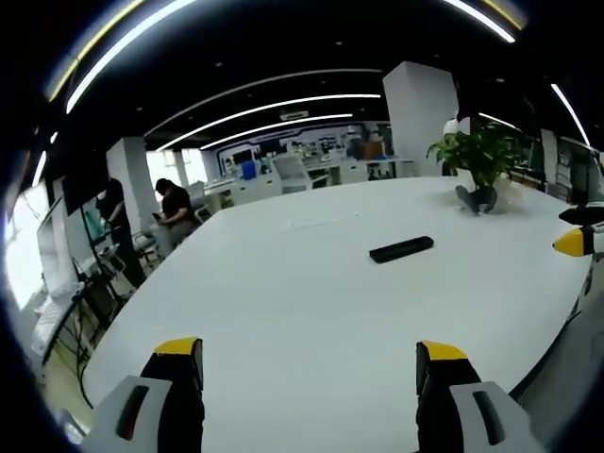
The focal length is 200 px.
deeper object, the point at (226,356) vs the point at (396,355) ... the point at (226,356)
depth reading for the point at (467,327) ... 18.8 cm
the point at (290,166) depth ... 199.3 cm
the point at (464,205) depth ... 56.6 cm
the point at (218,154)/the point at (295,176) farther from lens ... the point at (218,154)
